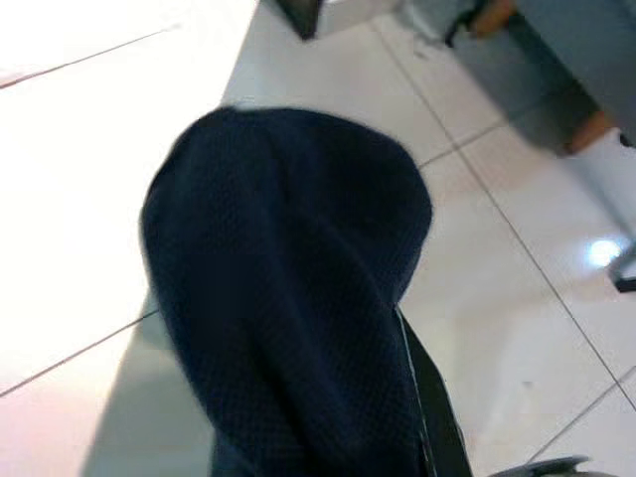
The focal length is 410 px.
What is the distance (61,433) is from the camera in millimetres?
652

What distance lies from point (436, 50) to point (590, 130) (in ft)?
1.329

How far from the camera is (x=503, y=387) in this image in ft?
2.592

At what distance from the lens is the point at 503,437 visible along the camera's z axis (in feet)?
2.494

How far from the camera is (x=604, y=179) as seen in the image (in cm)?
94.1

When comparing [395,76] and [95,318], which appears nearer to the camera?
[95,318]

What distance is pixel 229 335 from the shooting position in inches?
2.51

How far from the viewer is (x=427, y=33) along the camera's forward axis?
98.9cm

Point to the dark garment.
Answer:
(297, 299)

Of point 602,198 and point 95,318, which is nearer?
point 95,318

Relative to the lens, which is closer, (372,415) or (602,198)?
(372,415)

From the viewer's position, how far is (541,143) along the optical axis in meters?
0.948

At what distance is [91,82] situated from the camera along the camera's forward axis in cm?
81.5

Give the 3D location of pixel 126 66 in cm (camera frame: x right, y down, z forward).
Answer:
(-39.8, -35.6, 83.4)

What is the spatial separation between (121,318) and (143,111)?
1.347 ft

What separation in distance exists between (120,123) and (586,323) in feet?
3.440

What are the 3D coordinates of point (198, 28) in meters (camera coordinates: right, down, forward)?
(-0.263, -0.457, 0.878)

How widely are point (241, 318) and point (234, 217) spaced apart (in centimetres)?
1.8
